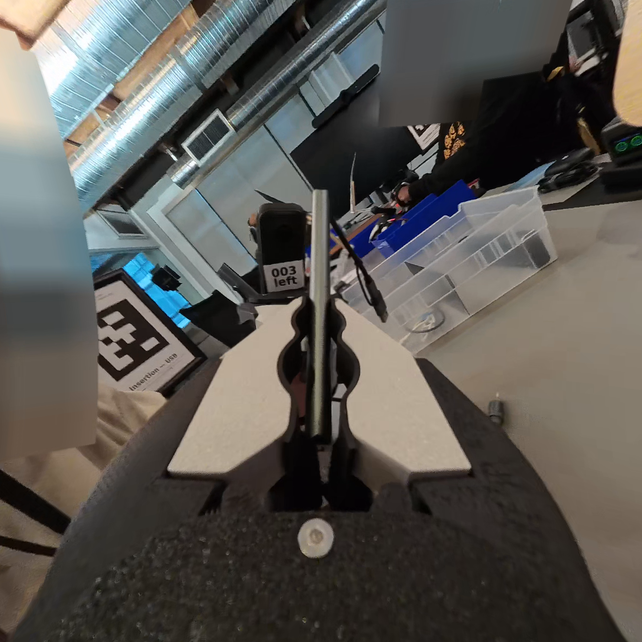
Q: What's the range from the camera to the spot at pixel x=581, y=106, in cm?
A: 103.0
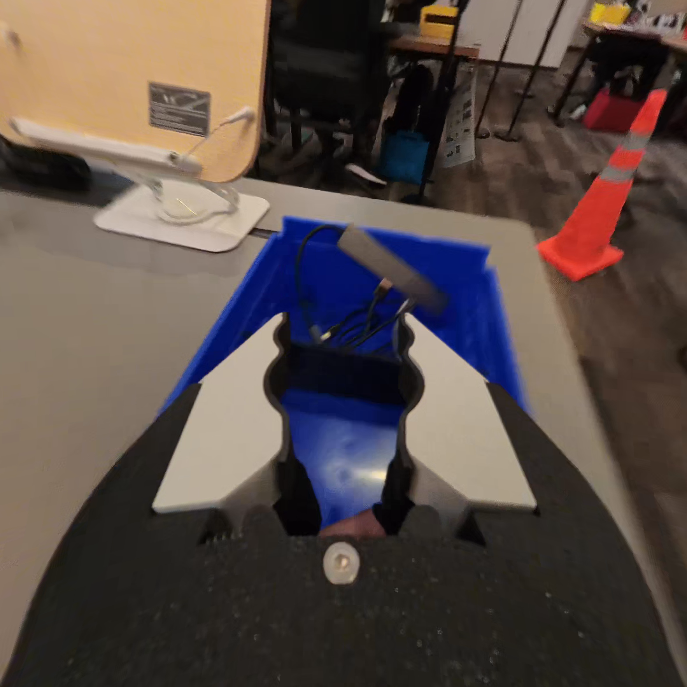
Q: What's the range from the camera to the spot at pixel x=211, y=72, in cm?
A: 31.7
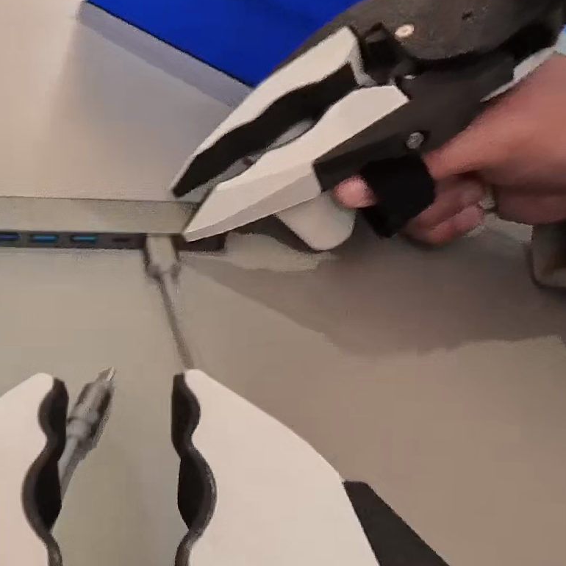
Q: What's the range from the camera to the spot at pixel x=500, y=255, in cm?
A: 37.4
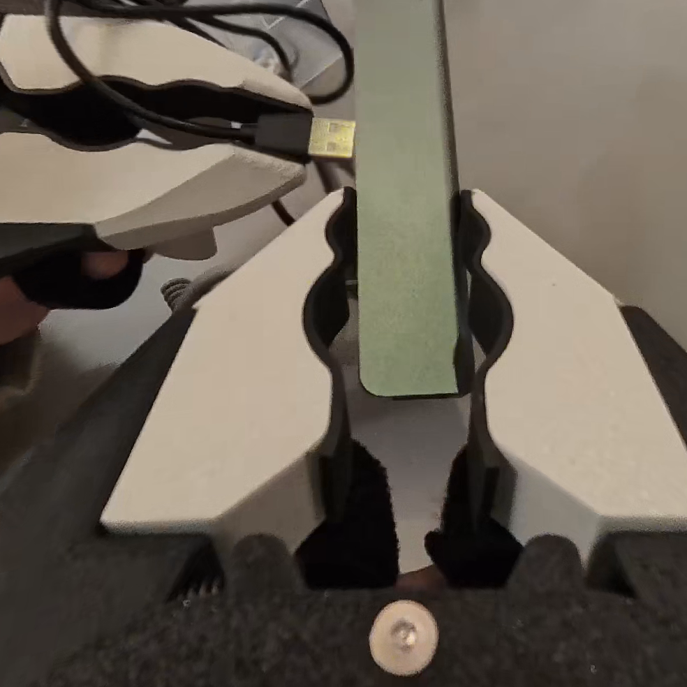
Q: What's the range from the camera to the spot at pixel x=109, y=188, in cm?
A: 15.0
